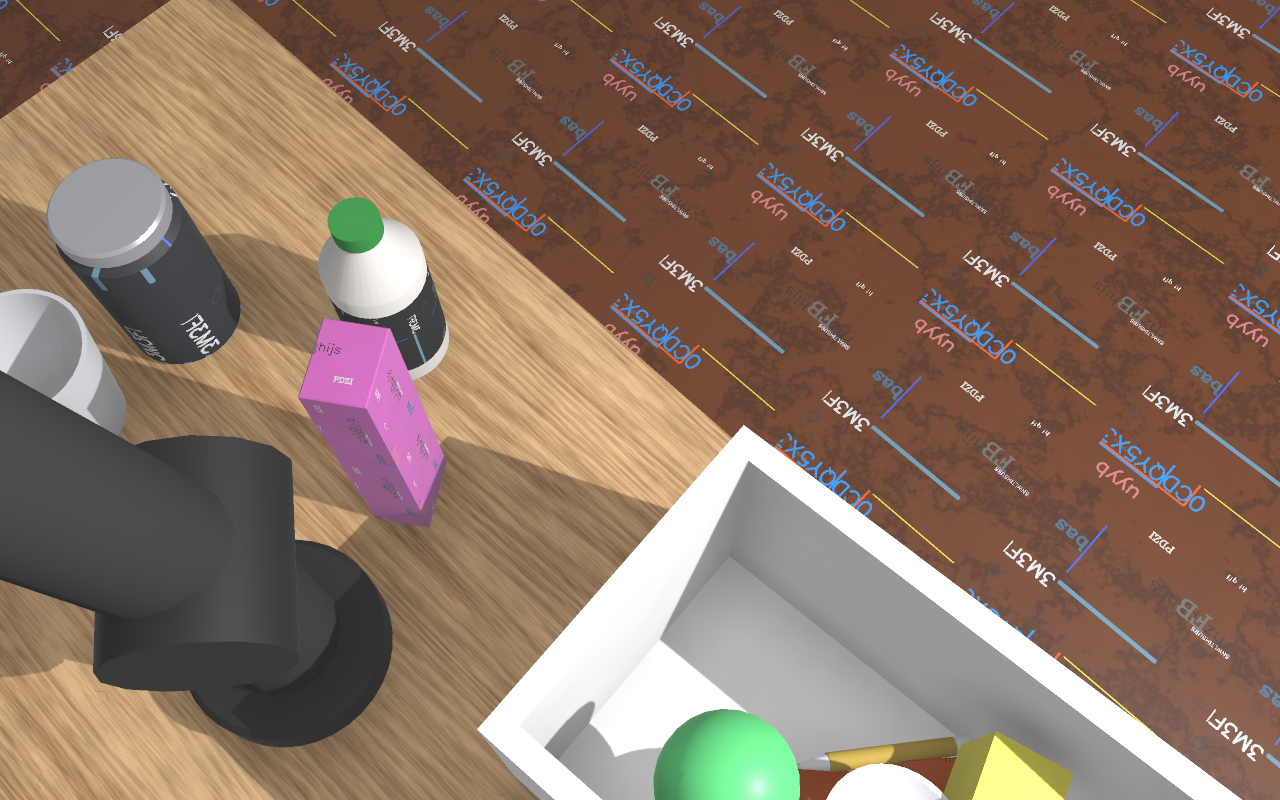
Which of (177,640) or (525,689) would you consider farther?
(525,689)

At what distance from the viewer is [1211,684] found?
1.48 m

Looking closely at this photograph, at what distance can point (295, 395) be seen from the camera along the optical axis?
2.715 feet

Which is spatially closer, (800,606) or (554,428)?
(800,606)

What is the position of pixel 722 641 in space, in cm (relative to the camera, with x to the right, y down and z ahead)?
(5.1, 14.8, 75.4)

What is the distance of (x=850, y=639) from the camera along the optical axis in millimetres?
731

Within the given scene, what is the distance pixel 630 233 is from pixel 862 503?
0.50 metres

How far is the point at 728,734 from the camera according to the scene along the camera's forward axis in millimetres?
594

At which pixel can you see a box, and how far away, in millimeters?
(374, 420), 631 millimeters

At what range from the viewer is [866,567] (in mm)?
621

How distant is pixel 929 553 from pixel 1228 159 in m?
0.77

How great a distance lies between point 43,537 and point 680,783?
0.30 metres

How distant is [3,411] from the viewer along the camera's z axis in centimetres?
42.7

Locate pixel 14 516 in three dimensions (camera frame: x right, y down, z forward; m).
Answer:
(-0.223, 0.042, 0.439)

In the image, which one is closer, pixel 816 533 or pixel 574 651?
pixel 574 651

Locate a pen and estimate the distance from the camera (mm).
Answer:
(886, 754), 649 mm

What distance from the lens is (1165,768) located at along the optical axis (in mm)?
560

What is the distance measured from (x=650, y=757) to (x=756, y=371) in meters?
0.97

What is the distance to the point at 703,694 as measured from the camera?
74.1 centimetres
